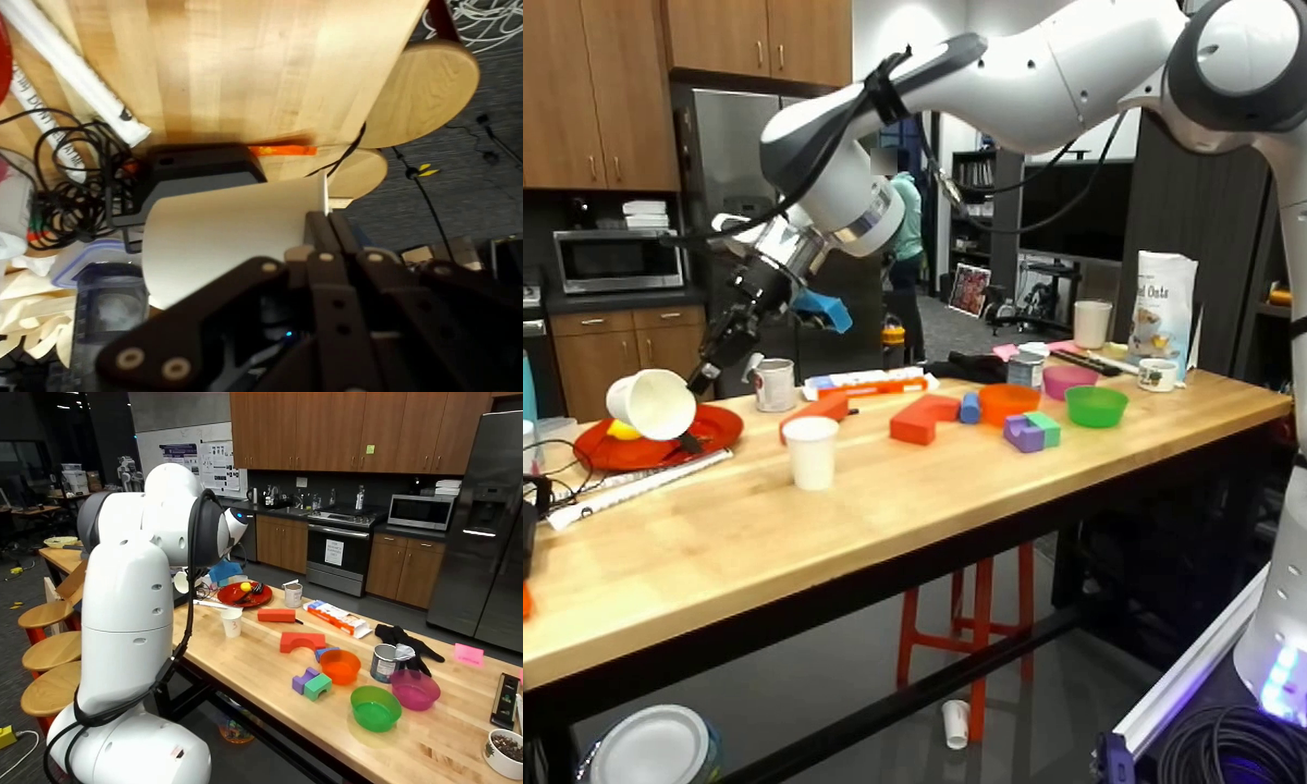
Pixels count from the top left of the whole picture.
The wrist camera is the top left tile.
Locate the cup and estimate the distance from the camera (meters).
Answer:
(229, 233), 0.170 meters

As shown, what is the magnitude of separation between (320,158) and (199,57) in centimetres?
20.3

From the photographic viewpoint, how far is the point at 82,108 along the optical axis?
1.138 feet

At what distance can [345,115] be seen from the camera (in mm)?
409

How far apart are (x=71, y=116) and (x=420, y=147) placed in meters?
2.239

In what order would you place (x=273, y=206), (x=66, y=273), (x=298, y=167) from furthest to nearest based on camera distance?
1. (x=66, y=273)
2. (x=298, y=167)
3. (x=273, y=206)

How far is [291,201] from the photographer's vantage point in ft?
0.561

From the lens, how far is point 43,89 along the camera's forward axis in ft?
1.064

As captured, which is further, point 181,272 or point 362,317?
point 181,272

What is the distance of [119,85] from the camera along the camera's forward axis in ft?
1.098

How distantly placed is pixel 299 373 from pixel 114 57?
0.967ft

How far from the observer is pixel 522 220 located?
3.312m

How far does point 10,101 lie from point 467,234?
3804mm

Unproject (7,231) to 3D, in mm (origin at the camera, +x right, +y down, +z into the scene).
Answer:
(-231, 33, 361)

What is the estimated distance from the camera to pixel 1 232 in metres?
0.356

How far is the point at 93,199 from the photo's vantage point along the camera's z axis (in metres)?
0.421

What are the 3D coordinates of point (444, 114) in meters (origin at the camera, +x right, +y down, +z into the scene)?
(0.449, -0.200, 0.985)

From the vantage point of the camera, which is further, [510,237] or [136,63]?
[510,237]
